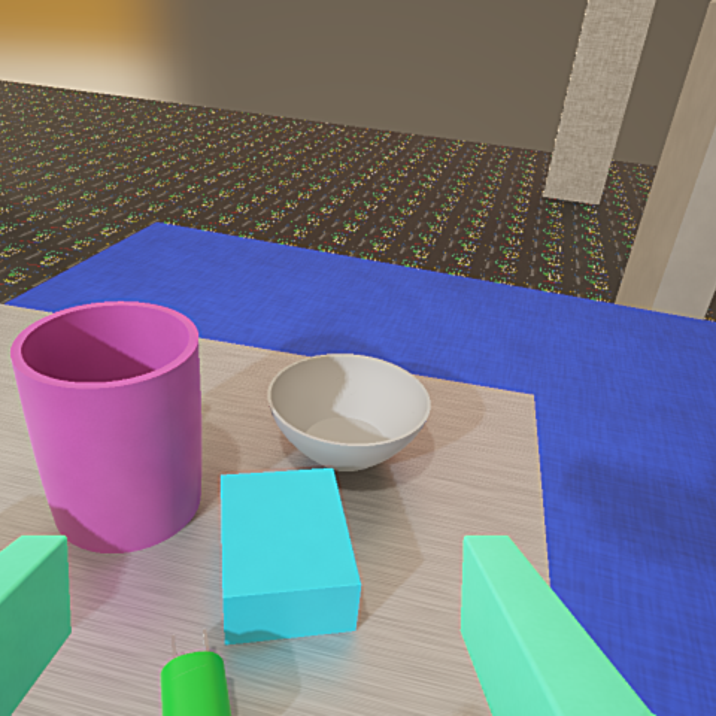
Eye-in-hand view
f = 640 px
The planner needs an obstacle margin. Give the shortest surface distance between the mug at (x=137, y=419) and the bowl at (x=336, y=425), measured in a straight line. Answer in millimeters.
around 39 mm

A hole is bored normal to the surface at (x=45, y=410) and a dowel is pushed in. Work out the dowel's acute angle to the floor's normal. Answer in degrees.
around 90°

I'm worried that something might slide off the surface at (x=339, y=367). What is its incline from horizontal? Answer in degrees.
around 69°

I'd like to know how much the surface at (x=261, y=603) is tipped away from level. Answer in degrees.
around 90°

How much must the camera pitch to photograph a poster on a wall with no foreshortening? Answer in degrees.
around 30°

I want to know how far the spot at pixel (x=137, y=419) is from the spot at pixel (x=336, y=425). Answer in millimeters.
around 154 mm

